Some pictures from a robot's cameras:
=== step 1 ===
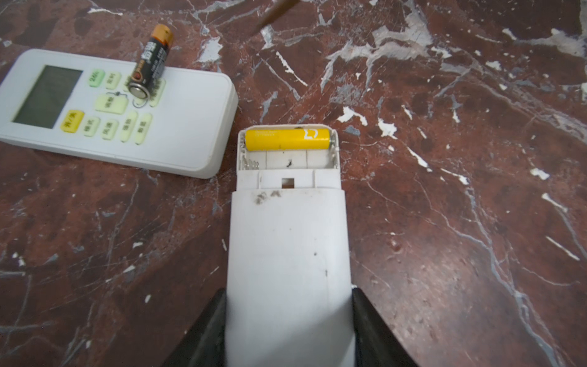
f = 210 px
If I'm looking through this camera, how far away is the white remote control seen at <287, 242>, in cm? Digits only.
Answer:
8.7
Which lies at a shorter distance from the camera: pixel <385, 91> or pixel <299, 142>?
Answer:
pixel <299, 142>
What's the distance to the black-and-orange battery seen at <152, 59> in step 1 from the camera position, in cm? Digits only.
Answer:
10.7
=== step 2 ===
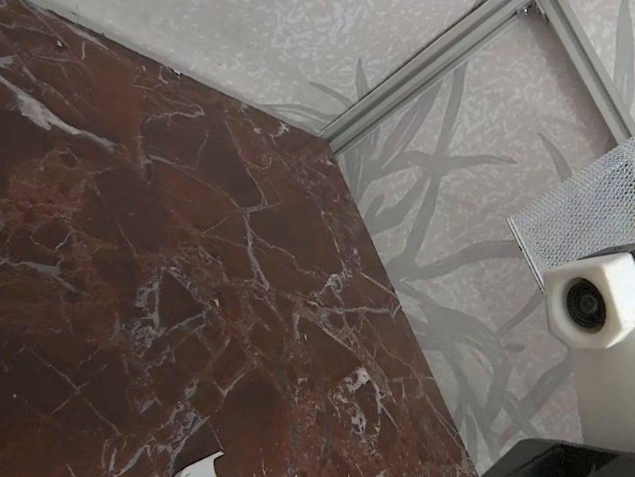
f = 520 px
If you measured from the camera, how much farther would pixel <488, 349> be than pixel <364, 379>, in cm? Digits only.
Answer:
14.8
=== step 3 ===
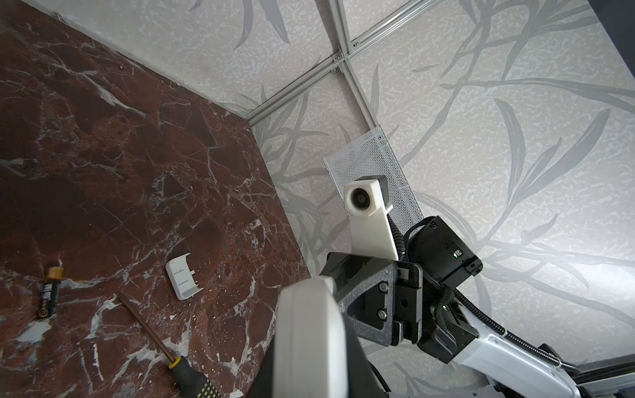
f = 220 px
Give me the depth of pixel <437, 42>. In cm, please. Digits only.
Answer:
65.1
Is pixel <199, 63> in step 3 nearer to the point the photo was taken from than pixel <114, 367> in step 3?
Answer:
no
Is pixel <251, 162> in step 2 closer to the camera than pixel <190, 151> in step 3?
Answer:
no
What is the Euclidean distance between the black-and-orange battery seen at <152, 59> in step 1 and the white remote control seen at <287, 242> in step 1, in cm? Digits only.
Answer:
11.1
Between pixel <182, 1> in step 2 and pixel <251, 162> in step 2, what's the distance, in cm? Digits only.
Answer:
15.0
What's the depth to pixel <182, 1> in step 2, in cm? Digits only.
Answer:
57.9
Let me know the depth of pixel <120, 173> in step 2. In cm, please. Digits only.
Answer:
45.3
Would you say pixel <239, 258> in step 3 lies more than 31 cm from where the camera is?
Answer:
yes
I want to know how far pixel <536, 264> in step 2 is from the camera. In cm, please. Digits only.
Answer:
59.1
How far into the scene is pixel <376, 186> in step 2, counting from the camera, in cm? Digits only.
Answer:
82.2
